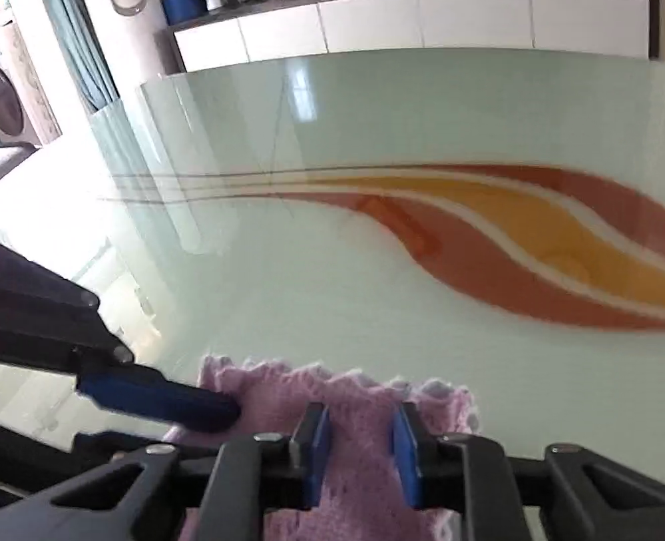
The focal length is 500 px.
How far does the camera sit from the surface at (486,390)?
It's about 16.8cm away.
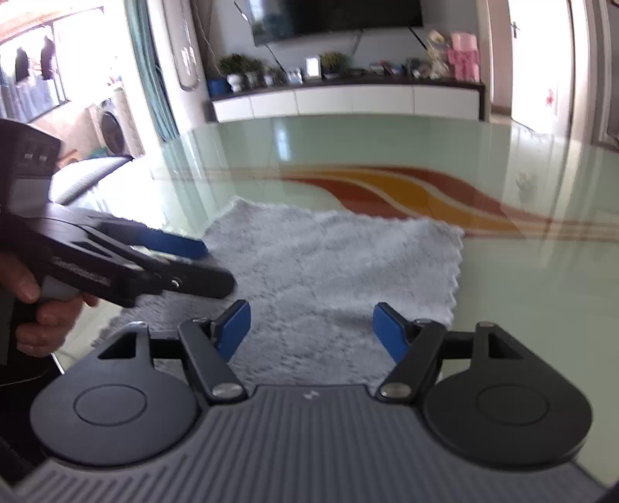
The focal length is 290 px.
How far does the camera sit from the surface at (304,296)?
It's about 19.2cm away.
